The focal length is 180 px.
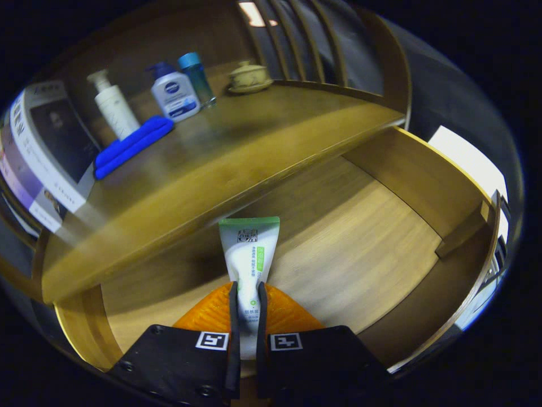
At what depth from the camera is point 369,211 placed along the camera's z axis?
212mm

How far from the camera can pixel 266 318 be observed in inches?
3.29

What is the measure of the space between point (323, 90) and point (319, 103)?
0.07 meters

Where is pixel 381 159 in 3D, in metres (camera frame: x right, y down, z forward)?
(0.152, -0.070, 0.214)

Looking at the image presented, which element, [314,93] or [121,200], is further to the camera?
[314,93]

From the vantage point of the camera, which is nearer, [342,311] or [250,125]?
[342,311]

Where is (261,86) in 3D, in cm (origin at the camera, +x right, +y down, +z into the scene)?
(-1.1, -23.9, 26.8)

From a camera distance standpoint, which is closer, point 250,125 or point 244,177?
point 244,177

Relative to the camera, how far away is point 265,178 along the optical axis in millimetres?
119

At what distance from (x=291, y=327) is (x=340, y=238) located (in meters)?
0.14

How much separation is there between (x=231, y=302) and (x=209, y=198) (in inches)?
3.09

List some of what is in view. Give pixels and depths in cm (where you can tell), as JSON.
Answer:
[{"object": "lidded tea cup", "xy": [249, 76], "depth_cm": 24.6}, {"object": "blue-capped bottle", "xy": [197, 76], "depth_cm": 21.4}, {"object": "open wooden drawer", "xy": [367, 238], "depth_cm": 18.9}, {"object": "folded blue cloth", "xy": [134, 149], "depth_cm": 18.6}, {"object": "white pump bottle", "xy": [114, 107]}]

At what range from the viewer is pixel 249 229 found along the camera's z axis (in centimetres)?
15.2

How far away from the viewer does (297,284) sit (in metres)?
0.17

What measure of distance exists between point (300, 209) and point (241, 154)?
0.398 ft

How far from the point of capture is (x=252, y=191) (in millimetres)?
116

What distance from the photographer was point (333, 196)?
23.8cm

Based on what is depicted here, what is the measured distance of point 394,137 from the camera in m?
0.17
